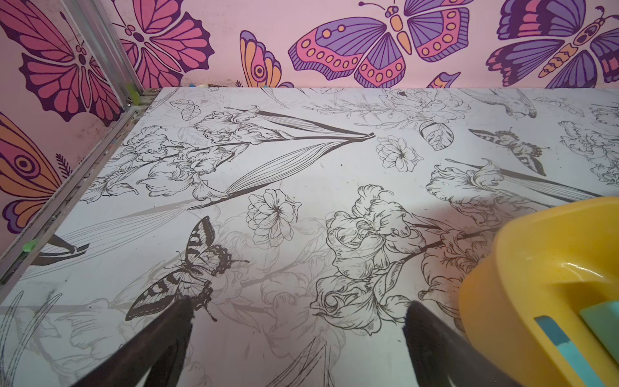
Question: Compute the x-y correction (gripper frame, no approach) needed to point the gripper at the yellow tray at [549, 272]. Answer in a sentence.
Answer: It's 206 millimetres to the right and 51 millimetres down.

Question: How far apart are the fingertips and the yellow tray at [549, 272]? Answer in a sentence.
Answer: I'd put it at 224 millimetres.

